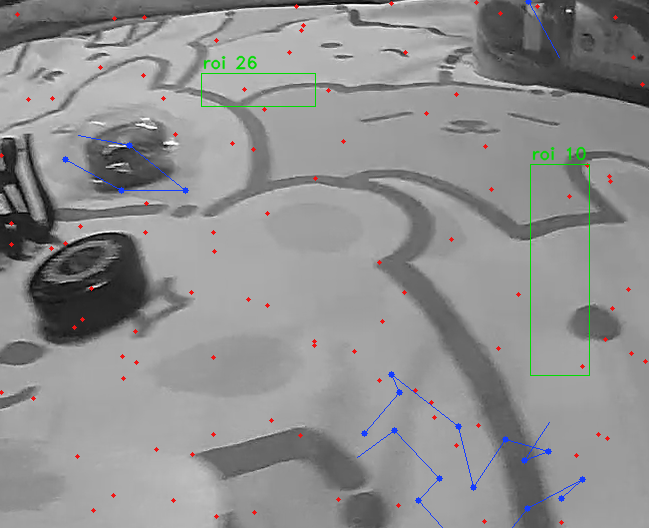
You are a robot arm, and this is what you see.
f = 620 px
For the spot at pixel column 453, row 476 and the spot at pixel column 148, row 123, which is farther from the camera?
The spot at pixel column 148, row 123
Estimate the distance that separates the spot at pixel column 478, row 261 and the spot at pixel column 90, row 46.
Around 24.7 inches
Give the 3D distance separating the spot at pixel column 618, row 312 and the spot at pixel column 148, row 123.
Around 10.6 inches
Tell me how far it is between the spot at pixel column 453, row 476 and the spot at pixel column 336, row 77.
Around 15.4 inches
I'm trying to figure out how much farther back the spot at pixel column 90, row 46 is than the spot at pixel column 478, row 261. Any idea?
Around 17.7 inches
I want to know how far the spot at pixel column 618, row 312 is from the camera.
Around 8.2 inches
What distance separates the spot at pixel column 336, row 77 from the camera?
Around 19.0 inches
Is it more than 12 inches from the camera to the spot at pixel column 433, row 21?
Yep
